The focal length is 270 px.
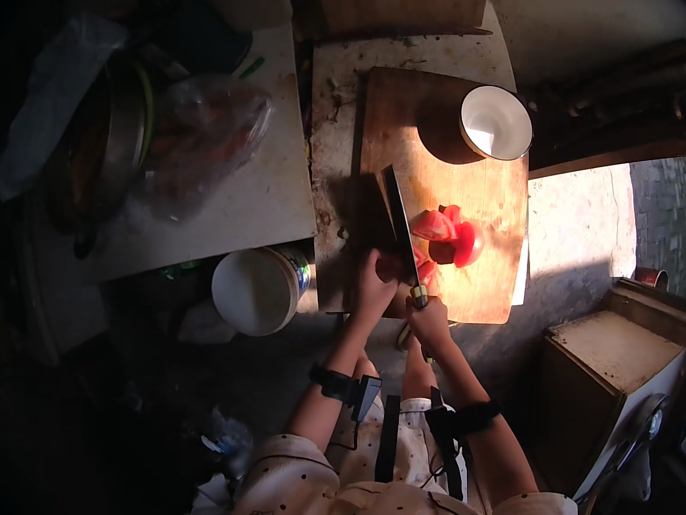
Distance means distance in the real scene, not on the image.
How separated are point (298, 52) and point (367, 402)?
658 mm

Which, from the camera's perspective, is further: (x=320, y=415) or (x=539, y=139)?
(x=539, y=139)

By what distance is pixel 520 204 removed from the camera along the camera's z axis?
45.7cm

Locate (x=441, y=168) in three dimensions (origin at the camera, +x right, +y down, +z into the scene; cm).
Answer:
(17.8, -16.3, 45.6)

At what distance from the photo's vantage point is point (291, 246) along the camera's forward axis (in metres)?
1.141

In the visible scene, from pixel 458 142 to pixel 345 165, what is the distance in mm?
217

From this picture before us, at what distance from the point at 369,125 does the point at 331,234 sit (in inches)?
8.43

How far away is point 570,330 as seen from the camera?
1.127 m

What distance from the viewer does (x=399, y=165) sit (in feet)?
1.504

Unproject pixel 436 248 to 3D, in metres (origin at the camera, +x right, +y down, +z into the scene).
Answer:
(0.172, -0.018, 0.479)

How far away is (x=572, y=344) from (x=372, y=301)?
133.1cm

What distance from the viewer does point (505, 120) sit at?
393 mm

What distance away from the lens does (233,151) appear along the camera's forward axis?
383 millimetres

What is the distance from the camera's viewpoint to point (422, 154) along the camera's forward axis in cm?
45.5

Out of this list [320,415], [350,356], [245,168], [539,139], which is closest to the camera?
[320,415]

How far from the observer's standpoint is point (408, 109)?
0.437 m

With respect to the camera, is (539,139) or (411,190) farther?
(539,139)

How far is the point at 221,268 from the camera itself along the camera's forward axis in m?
0.990

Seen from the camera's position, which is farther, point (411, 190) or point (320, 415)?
point (411, 190)

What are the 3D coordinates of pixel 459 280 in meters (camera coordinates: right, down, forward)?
(0.224, 0.044, 0.492)

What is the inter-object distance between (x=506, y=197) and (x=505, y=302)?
221 mm

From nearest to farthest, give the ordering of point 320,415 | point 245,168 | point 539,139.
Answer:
point 320,415
point 245,168
point 539,139

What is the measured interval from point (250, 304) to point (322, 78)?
888 millimetres
